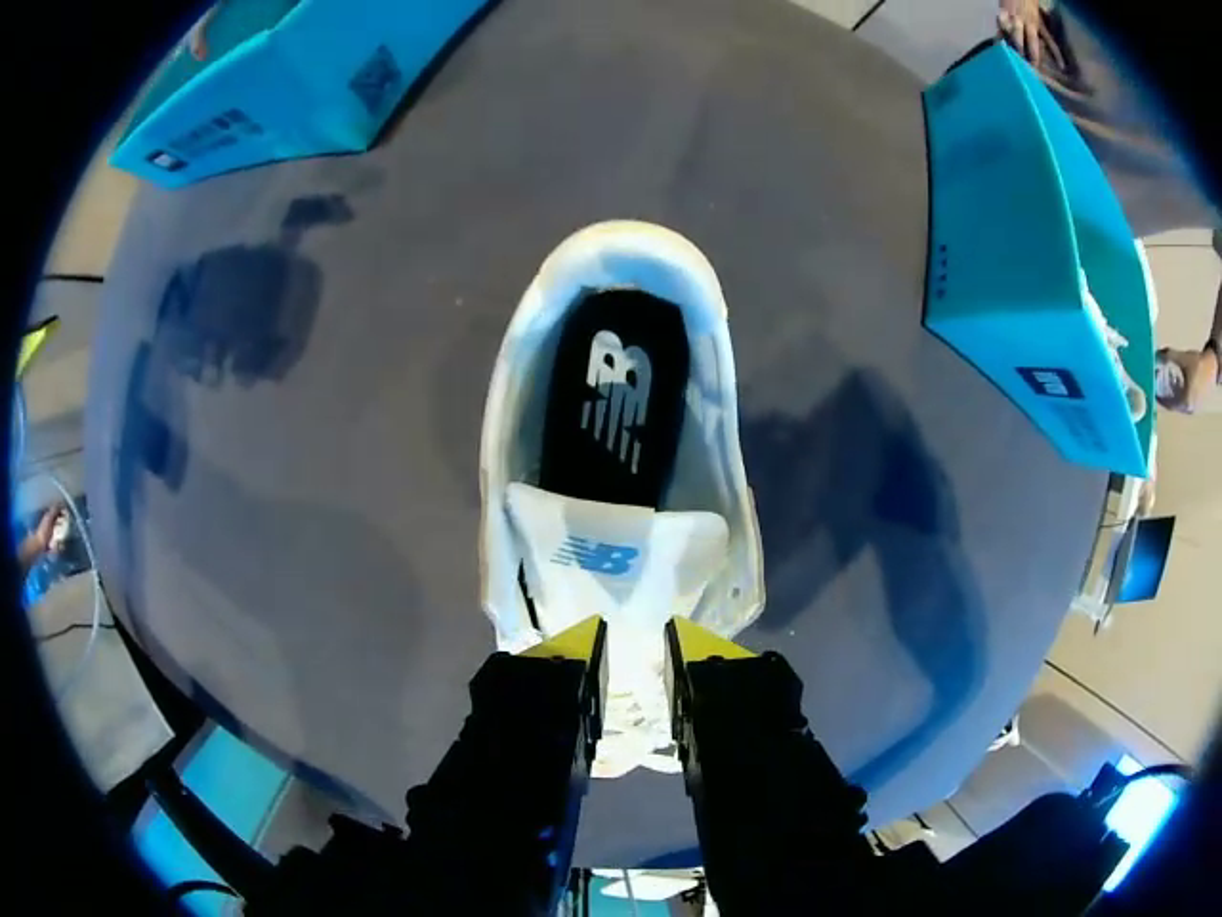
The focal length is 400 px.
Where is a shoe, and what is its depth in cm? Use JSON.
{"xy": [617, 516], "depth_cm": 10.7}
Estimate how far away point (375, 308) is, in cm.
18.4
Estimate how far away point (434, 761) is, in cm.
24.3
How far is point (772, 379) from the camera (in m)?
0.22
